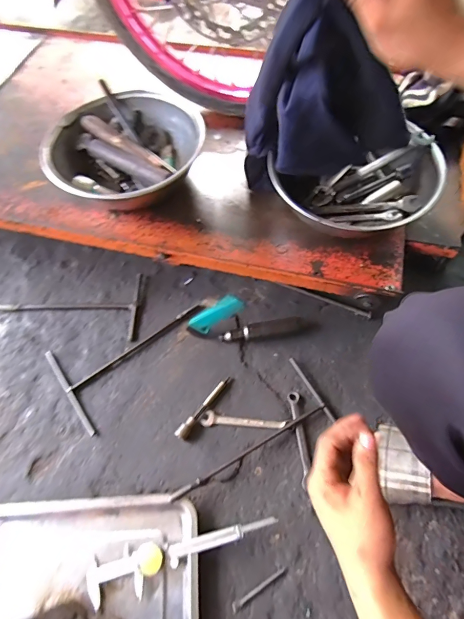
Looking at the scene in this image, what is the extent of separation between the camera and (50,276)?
32.66 inches

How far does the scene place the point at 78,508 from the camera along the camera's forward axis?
1.957 ft

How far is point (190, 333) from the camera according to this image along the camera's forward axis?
29.14 inches

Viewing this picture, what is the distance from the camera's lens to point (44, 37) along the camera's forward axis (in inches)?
37.95

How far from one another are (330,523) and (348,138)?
16.73 inches

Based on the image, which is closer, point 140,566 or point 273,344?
point 140,566

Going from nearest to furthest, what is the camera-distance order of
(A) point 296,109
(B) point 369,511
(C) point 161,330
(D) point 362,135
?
(B) point 369,511
(A) point 296,109
(D) point 362,135
(C) point 161,330

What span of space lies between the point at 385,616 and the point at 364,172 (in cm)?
57.4

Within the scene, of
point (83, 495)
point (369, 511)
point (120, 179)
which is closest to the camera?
point (369, 511)

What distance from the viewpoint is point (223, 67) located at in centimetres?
91.1

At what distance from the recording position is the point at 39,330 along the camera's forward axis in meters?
0.771

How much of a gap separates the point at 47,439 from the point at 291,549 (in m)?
0.441

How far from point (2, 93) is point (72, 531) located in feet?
3.026

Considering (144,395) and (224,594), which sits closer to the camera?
(224,594)

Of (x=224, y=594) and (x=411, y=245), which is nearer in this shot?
(x=224, y=594)

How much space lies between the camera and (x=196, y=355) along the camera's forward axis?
0.724 metres

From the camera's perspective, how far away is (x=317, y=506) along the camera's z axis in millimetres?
362

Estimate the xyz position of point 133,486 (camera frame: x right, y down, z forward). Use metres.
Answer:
(-0.158, 0.283, 0.618)

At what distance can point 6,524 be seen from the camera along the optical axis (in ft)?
1.930

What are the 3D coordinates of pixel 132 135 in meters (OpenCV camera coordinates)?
(-0.179, -0.313, 0.693)

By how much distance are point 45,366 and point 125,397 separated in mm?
180

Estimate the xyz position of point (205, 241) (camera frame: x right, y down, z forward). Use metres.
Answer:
(-0.045, -0.113, 0.643)

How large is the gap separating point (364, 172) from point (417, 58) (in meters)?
0.318
